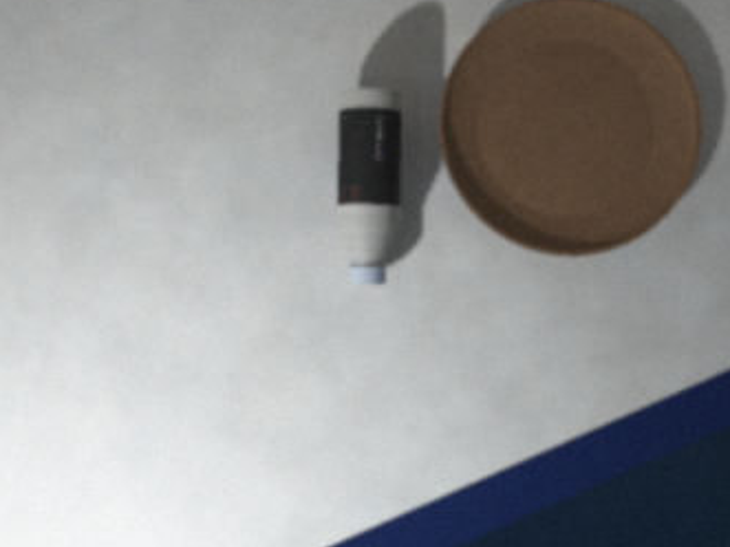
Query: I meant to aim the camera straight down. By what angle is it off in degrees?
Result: 3 degrees.
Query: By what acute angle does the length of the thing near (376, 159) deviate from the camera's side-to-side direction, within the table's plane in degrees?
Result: 89 degrees.
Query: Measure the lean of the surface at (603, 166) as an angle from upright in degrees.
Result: 90 degrees.
